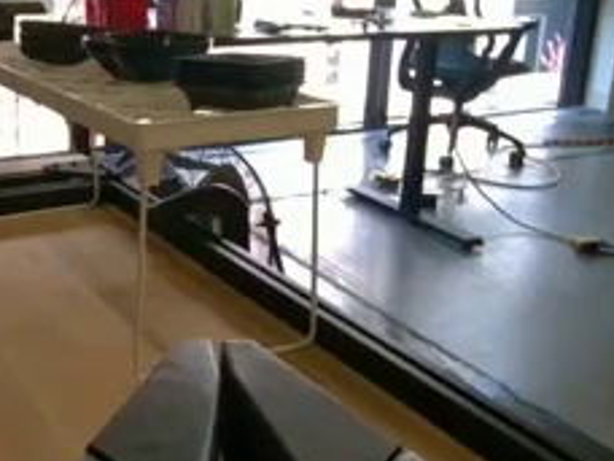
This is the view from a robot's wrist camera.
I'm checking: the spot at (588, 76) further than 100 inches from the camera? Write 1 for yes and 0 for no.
1
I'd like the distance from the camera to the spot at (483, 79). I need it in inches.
154.9 inches from the camera.
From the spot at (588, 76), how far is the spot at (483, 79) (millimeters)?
Around 1143 millimeters, point to point.
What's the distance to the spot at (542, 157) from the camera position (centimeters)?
446.4 centimeters or so.
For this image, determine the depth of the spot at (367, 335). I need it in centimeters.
Maybe 55.4 centimeters.
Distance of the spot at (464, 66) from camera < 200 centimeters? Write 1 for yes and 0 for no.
0
